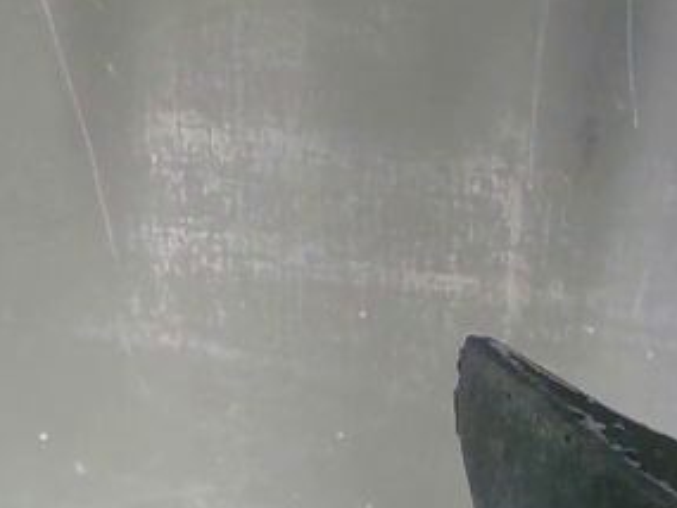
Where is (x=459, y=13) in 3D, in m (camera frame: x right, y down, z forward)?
(0.028, -0.057, 0.223)

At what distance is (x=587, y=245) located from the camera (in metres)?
0.23

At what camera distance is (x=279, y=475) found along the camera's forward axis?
11.09 inches

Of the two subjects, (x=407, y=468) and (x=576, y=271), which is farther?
(x=407, y=468)

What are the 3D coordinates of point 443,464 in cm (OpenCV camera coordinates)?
(2.8, 5.8, 26.2)

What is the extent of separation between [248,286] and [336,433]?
4.9 centimetres

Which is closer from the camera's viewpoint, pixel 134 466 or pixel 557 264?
pixel 557 264

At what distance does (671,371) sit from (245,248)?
0.369 feet

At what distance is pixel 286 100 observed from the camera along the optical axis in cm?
24.3

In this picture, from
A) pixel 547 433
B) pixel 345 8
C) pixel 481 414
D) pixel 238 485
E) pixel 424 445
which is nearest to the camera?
pixel 547 433

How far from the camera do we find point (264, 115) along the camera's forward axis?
246 millimetres

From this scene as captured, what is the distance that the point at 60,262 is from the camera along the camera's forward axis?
0.28 meters

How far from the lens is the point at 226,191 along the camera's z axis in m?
0.26

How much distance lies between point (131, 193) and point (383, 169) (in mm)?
76

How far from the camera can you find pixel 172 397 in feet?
0.94

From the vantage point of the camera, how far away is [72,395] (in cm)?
29.9

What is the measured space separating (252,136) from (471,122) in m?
0.06

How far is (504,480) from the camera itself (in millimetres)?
128

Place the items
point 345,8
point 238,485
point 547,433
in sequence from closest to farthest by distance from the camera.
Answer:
point 547,433 → point 345,8 → point 238,485

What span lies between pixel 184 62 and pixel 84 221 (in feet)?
0.20

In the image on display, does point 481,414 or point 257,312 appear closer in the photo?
point 481,414

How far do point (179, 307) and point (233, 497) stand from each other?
0.208 feet

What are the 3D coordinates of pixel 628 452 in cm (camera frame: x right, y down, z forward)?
(3.0, 2.1, 10.1)
